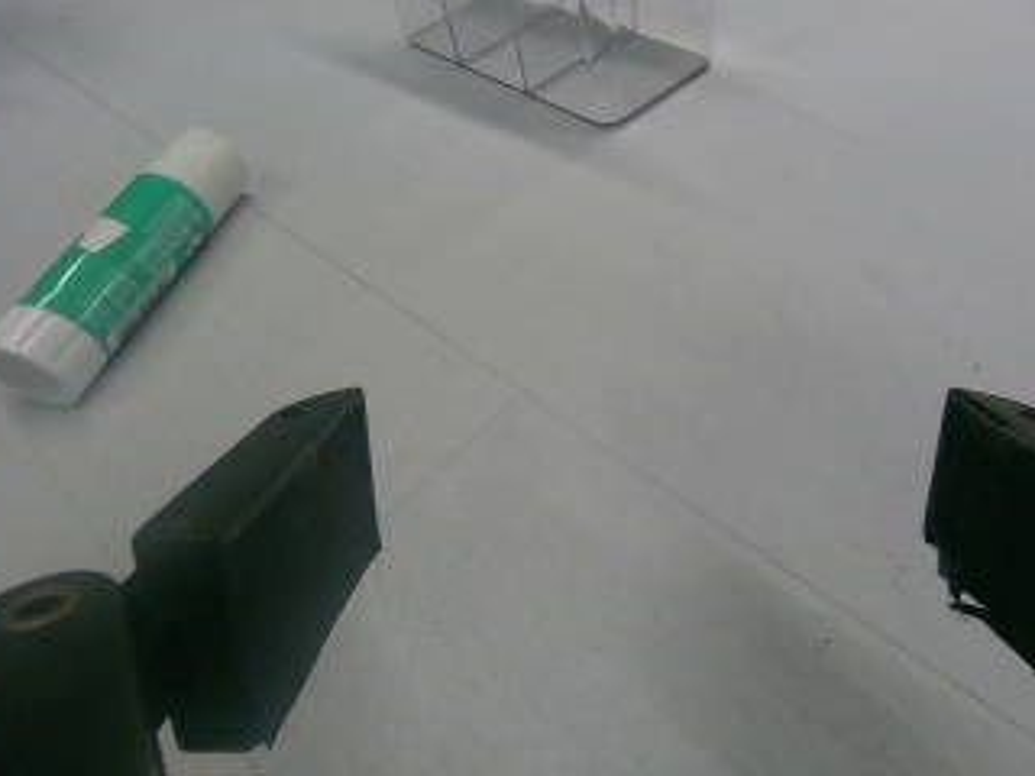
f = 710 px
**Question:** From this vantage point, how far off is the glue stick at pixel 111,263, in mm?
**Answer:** 193 mm.

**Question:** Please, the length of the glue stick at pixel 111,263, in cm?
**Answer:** 9.7 cm.

